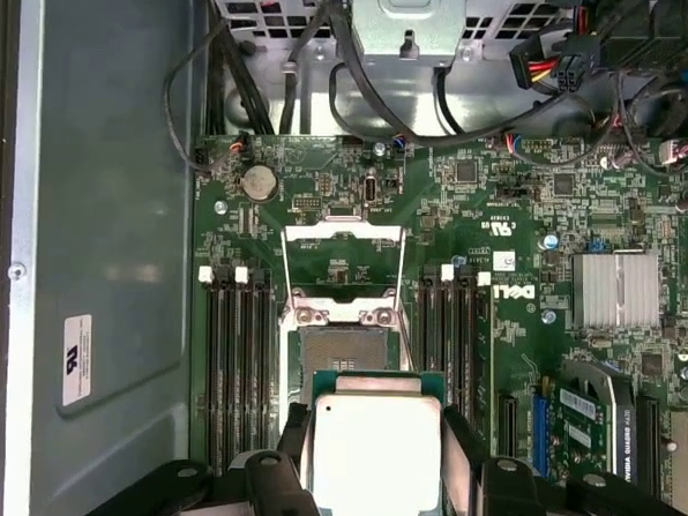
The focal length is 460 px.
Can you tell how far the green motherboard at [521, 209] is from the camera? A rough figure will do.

273 millimetres

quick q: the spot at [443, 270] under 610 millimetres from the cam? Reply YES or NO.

YES

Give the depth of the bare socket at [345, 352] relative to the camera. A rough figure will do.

268 millimetres

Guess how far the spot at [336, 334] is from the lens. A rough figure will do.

268 millimetres

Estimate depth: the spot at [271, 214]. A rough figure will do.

275 millimetres

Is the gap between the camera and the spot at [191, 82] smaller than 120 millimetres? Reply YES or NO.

NO

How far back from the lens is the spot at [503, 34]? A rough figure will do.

278 millimetres

